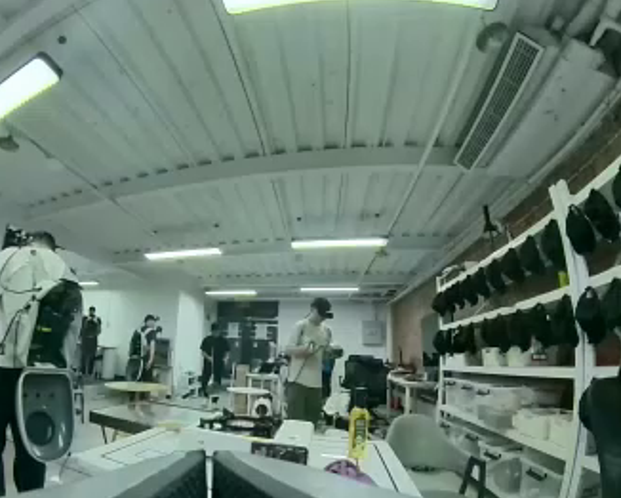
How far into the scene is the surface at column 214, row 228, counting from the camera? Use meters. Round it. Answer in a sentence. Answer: Seen from the camera, the surface at column 214, row 228 lies at a depth of 4.23 m.
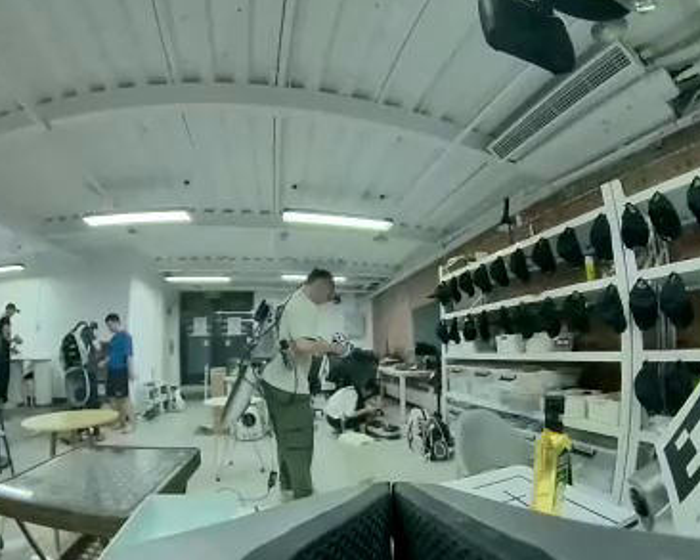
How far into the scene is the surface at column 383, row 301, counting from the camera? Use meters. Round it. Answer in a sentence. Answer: Seen from the camera, the surface at column 383, row 301 lies at a depth of 5.41 m.
